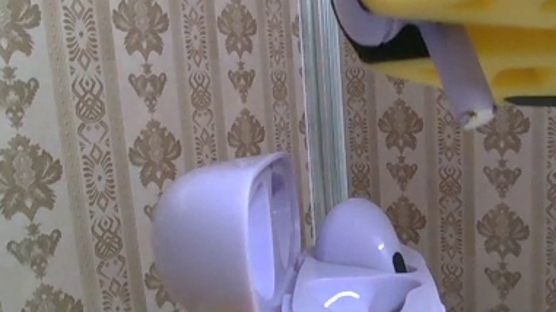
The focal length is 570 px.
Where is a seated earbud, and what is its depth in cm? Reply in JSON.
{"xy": [358, 236], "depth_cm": 8.6}
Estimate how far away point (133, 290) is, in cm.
58.9
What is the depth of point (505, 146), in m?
0.706
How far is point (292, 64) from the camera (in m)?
0.792
